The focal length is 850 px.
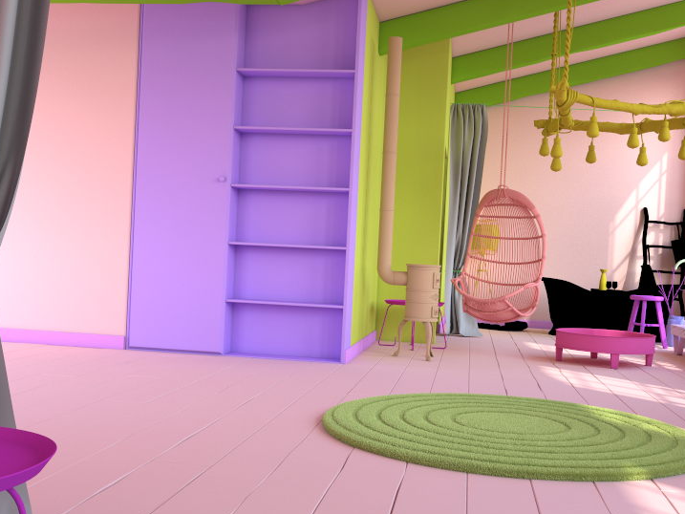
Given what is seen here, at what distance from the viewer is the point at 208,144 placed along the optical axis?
6922 millimetres

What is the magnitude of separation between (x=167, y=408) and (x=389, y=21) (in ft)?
15.7

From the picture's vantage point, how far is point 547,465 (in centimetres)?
342

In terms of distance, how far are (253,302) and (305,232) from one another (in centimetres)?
73

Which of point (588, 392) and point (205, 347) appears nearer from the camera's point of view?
point (588, 392)

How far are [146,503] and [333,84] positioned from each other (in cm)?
482

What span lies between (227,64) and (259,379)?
2703mm

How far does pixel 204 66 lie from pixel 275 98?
24.8 inches

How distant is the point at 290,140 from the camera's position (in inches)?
279

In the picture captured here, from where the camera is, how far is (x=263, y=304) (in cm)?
710

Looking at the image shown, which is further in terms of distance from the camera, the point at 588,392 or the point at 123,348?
the point at 123,348

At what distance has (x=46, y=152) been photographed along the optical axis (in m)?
7.16

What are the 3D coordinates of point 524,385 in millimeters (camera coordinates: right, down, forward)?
(1309, 922, 6054)

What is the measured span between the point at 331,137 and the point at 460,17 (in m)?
1.89

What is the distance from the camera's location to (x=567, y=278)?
11.8m

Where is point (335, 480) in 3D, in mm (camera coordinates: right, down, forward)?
(-26, 852, 3217)

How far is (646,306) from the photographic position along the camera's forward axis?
1040cm

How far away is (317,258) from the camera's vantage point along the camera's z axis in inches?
277

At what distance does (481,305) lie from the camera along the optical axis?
26.2 ft

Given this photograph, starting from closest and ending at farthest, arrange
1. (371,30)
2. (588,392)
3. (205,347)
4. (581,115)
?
(588,392) → (205,347) → (371,30) → (581,115)

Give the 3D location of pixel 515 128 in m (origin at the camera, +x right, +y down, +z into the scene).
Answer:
(2.43, -1.80, 11.93)

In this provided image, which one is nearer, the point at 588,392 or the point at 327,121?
the point at 588,392

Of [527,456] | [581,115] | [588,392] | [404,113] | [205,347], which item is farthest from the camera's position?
[581,115]
